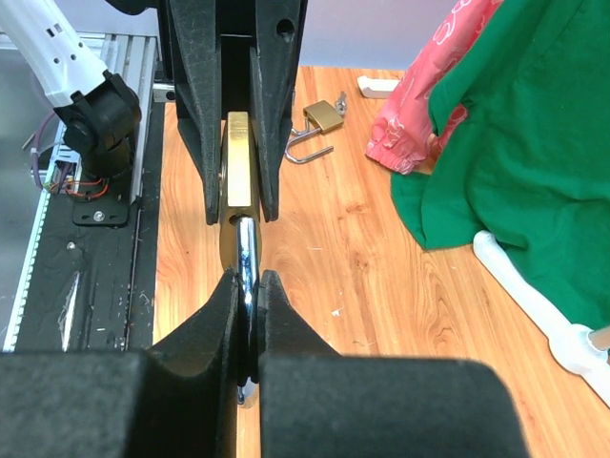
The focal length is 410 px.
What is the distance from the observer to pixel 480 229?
0.619 metres

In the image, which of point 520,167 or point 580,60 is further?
point 520,167

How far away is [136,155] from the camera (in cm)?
58.4

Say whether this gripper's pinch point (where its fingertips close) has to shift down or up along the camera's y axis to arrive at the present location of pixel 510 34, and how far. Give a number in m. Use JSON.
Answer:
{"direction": "up", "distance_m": 0.214}

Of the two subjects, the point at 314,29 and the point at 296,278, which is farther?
the point at 314,29

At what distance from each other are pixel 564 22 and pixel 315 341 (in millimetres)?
455

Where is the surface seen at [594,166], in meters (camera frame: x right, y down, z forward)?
(0.329, -0.071, 0.493)

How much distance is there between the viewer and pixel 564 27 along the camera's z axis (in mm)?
406

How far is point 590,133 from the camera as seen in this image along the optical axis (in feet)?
1.537

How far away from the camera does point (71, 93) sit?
0.423 meters

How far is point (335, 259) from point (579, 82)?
33.1 cm

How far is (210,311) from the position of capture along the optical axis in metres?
0.101

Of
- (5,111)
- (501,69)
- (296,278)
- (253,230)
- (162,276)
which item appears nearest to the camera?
(253,230)

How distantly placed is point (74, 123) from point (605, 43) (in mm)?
544

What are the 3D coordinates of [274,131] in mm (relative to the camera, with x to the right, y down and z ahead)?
(-13, -42, 174)

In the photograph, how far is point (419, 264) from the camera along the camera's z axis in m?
0.588

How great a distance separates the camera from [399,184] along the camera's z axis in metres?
0.648

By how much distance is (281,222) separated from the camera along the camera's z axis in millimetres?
580

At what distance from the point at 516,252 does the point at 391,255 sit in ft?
0.551

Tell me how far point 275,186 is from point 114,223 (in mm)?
416

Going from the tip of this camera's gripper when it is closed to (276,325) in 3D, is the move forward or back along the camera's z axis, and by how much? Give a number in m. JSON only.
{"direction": "back", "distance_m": 0.056}

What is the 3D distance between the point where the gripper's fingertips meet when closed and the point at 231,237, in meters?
0.019

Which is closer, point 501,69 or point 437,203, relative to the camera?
point 501,69

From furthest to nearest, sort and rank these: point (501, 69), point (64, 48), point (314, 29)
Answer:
point (314, 29), point (501, 69), point (64, 48)

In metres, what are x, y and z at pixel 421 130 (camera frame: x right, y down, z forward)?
(0.162, -0.138, 0.586)

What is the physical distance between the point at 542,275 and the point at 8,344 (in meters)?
0.664

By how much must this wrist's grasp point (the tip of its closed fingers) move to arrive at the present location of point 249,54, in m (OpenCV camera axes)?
(-0.009, -0.102, 0.045)
